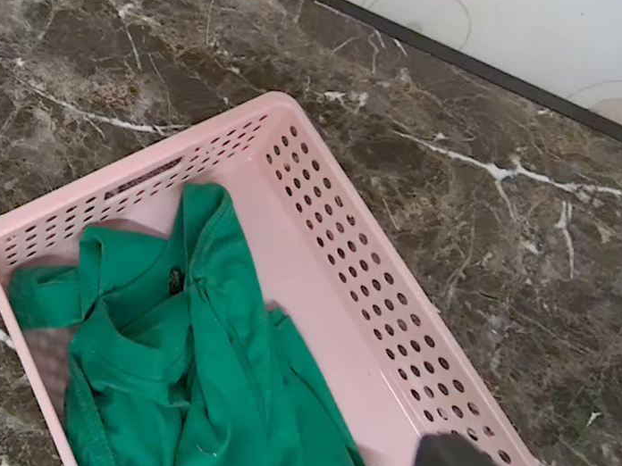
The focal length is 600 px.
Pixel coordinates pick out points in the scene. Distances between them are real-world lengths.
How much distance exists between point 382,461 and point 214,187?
0.715 ft

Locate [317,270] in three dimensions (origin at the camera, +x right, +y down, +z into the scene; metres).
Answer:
(0.001, 0.027, 0.520)

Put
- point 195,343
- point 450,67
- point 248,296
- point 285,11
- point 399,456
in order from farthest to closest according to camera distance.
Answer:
point 450,67, point 285,11, point 399,456, point 248,296, point 195,343

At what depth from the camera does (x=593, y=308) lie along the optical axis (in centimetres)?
62.0

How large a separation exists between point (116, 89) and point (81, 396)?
24.7cm

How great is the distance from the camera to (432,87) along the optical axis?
63.5cm

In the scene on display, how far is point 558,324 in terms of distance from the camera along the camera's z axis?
23.58 inches

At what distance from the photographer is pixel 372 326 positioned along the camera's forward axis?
0.505 metres

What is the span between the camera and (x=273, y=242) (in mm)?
512

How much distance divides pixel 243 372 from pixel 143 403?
0.069 m

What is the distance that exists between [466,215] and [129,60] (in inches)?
12.75

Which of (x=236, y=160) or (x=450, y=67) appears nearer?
(x=236, y=160)

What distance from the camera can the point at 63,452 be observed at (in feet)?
1.072

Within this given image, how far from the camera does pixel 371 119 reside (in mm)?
592

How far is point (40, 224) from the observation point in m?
0.368

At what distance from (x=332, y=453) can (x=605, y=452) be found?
0.236m

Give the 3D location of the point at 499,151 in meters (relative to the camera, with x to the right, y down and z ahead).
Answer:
(0.166, -0.077, 0.639)

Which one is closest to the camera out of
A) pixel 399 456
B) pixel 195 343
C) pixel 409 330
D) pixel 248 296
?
pixel 195 343

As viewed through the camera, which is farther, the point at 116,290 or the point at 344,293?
the point at 344,293

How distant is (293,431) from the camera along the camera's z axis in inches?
16.99

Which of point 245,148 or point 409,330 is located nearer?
point 409,330

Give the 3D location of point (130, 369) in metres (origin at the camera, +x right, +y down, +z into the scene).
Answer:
(-0.110, 0.078, 0.369)

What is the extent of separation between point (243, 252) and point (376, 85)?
0.781ft
